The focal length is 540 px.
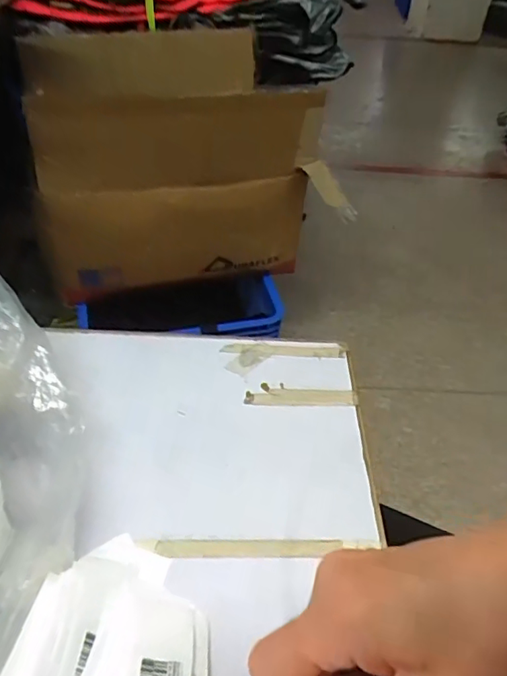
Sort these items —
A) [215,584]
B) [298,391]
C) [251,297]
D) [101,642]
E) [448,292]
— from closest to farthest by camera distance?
[101,642], [215,584], [298,391], [251,297], [448,292]

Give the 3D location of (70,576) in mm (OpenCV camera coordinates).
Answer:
(-85, 111, 250)

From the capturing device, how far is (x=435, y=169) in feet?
7.486

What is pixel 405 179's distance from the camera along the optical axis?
2.160m

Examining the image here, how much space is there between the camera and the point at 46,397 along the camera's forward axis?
0.315m

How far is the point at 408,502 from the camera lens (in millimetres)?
1134

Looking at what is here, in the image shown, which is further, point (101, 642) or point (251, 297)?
point (251, 297)

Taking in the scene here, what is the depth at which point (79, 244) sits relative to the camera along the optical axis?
1.028 m

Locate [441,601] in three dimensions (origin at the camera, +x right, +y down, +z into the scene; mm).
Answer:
(65, 91, 186)

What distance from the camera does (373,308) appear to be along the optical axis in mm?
1546

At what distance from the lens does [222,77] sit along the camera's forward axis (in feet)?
4.015

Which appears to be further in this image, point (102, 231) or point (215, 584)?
point (102, 231)

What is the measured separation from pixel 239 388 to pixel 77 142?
0.676m

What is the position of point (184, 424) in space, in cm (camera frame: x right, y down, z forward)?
(-4.5, 5.6, 34.8)

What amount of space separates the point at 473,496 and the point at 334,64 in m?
1.059

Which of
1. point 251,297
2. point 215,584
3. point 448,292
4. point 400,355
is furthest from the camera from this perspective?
point 448,292

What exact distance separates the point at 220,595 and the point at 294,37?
121.1 cm

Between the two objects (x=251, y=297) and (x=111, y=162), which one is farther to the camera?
(x=251, y=297)

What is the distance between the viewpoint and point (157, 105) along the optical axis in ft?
2.728

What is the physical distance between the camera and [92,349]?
37.8 centimetres

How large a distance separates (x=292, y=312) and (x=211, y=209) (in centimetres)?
61.5

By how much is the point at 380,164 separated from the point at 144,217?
149.8cm

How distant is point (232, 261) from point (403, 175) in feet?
4.506
